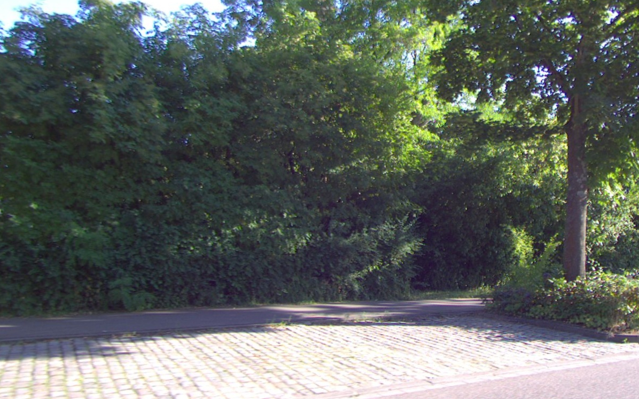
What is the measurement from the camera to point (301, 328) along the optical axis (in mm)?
9655

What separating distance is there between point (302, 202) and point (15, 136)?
6350 millimetres

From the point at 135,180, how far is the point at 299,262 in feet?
13.9

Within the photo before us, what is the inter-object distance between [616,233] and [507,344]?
16.7m

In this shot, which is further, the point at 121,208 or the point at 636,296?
the point at 121,208

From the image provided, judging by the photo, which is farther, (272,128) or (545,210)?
(545,210)

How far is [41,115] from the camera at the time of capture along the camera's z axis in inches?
407

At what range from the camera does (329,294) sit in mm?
13466

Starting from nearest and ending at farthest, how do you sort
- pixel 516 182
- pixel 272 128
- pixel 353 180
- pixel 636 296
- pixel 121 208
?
pixel 636 296 < pixel 121 208 < pixel 353 180 < pixel 272 128 < pixel 516 182

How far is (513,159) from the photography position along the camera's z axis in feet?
58.9

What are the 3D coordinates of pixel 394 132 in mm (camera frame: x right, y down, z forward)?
(2173, -1849, 15321)

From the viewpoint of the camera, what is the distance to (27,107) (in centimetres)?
1046

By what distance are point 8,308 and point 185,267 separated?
3354mm

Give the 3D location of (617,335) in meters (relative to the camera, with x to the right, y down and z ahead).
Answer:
(5.22, 2.27, 8.75)

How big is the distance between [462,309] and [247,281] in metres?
5.16

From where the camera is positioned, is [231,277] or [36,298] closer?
[36,298]

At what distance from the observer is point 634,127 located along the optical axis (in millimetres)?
10232

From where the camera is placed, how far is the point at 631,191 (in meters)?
20.9

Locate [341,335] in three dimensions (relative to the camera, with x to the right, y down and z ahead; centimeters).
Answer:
(38, 225, 893)

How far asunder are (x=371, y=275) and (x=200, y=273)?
15.3ft

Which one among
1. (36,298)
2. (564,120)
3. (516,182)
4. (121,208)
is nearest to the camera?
(36,298)

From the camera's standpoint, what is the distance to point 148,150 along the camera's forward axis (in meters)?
11.1

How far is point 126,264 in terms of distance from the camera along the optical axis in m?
11.2
